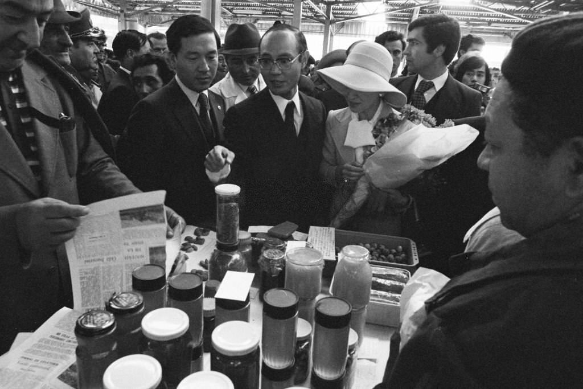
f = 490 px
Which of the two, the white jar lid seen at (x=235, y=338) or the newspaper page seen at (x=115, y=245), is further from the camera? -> The newspaper page is the more distant one.
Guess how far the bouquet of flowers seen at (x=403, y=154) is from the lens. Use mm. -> It's about 1578 millimetres away.
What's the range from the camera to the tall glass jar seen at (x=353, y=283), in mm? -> Estimated at 1135 millimetres.
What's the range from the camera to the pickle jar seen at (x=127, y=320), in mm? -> Looks like 855 millimetres.
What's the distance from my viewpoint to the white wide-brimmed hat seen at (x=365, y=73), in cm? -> Somewhere near 175 centimetres.
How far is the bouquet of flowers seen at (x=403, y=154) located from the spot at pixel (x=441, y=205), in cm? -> Just about 29 centimetres.
